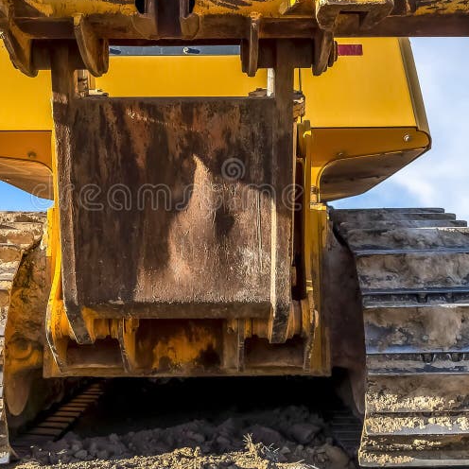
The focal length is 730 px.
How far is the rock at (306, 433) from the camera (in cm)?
343.6
